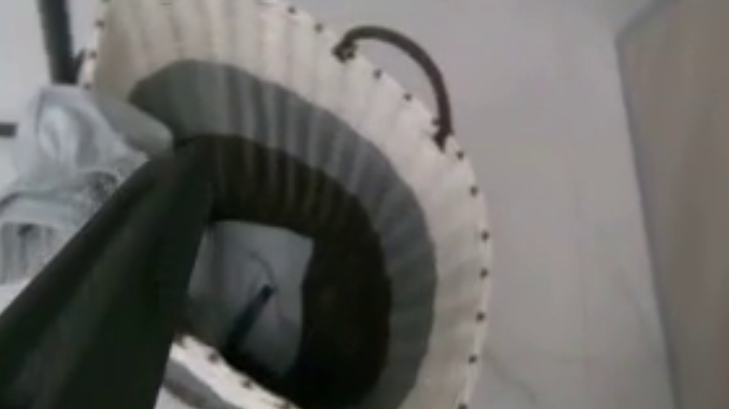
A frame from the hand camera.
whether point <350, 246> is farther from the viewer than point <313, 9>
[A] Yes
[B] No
B
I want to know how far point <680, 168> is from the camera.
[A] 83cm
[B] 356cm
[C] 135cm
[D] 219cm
C
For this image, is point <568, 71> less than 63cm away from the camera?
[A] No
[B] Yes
A
